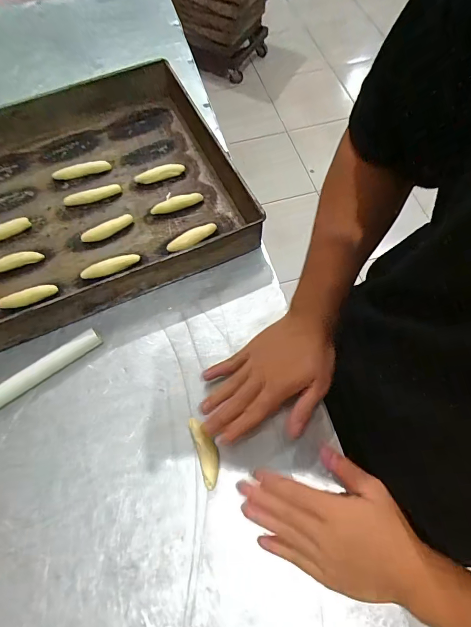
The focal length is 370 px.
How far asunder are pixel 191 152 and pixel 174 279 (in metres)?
0.225

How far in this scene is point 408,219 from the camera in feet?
1.202

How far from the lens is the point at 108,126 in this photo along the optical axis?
59.6 cm

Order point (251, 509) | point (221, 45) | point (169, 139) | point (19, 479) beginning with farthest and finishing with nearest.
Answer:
point (221, 45)
point (169, 139)
point (19, 479)
point (251, 509)

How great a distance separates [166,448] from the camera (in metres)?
0.395

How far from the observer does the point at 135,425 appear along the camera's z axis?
1.329ft

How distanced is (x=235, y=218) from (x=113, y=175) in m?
0.203

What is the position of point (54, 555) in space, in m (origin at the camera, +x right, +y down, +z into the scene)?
(-0.172, 0.230, 0.353)

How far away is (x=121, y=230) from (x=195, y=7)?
1754mm

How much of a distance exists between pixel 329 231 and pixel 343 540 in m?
0.281

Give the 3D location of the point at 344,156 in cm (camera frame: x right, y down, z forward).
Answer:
(10.2, -14.9, 35.0)

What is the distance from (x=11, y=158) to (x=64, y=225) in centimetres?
16.5

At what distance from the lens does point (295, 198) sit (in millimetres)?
1566

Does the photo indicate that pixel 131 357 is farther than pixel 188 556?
Yes

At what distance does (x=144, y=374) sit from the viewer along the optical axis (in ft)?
1.411

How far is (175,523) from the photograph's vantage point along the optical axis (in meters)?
0.366

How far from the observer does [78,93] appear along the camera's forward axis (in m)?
0.561

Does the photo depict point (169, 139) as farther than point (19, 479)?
Yes

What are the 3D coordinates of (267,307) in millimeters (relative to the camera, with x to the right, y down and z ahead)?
(40, -7, 457)

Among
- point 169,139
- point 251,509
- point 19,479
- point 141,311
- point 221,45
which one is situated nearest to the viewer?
point 251,509

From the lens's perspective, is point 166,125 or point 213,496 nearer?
point 213,496

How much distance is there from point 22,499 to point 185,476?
165 mm

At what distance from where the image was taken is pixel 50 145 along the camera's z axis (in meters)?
0.583
